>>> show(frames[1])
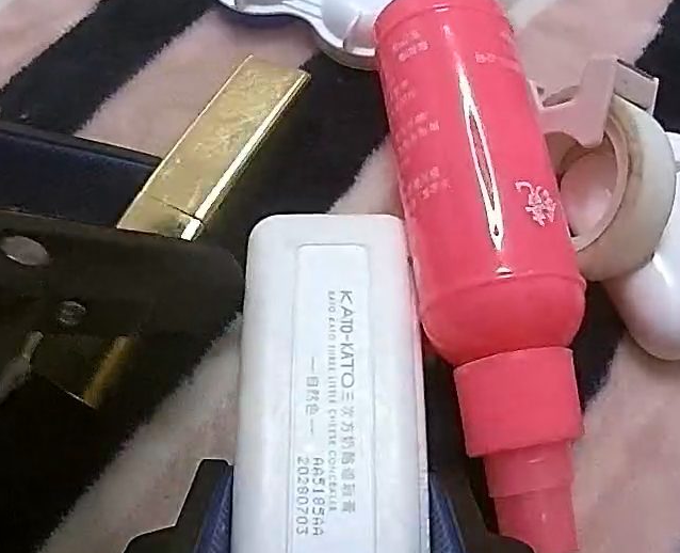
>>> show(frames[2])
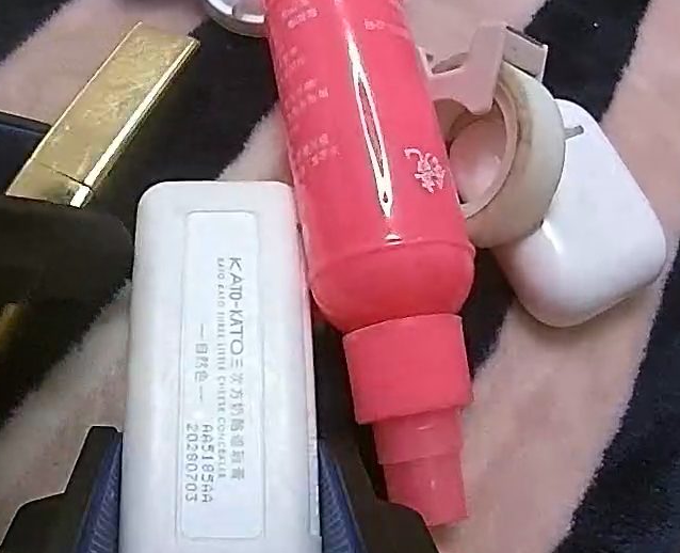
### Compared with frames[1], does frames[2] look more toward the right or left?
right

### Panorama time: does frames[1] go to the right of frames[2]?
no

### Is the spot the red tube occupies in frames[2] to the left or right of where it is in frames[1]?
left

